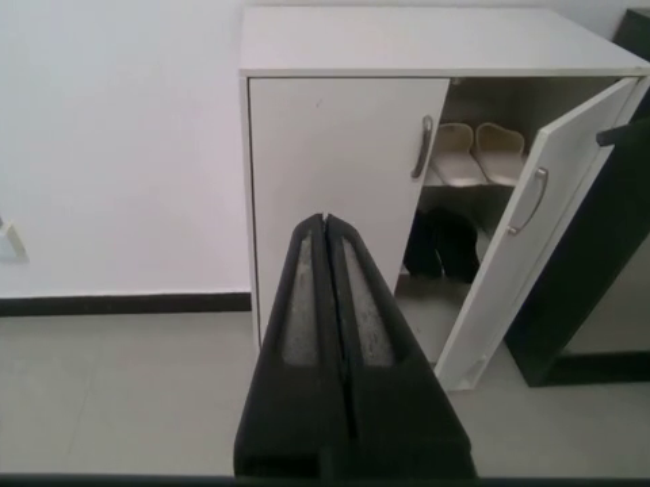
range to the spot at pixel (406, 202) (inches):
28.6
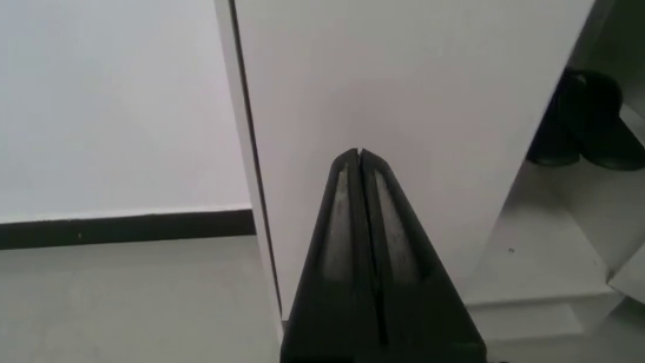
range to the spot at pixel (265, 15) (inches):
9.7
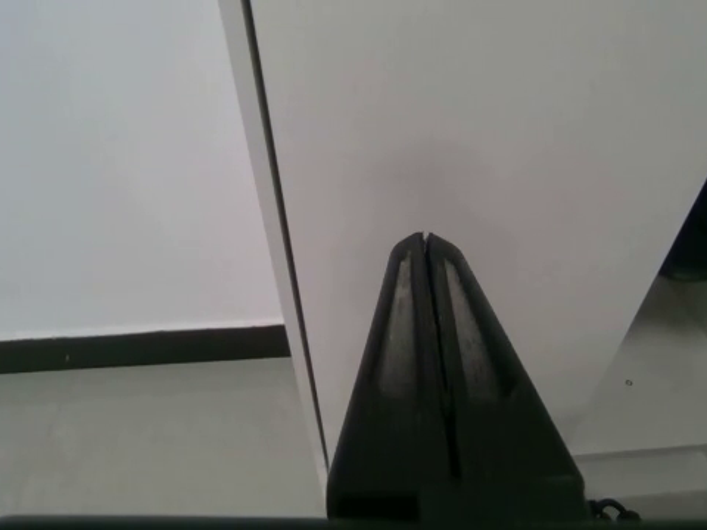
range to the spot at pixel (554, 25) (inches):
8.1
